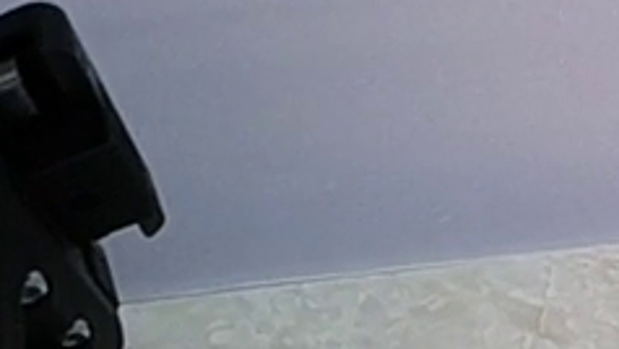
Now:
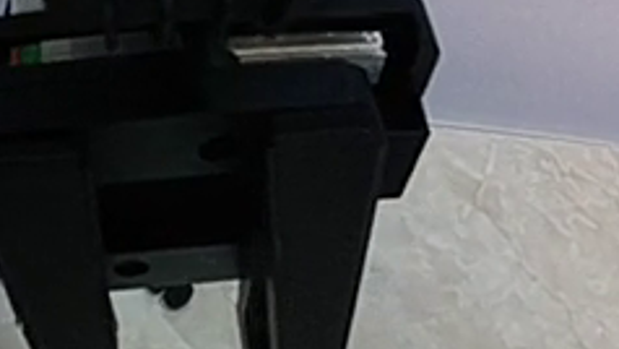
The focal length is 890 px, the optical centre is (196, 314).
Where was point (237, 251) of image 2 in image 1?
moved
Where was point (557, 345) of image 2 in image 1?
out of view
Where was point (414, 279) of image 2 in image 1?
out of view
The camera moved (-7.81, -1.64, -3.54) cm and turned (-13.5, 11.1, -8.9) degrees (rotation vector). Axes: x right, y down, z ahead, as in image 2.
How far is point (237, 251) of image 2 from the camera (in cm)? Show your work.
In image 1: it moved, so can't triangulate
Depth by eye: about 18.7 cm
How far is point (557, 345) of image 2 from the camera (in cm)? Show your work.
In image 1: out of view, so can't triangulate
Depth by eye: about 53.0 cm
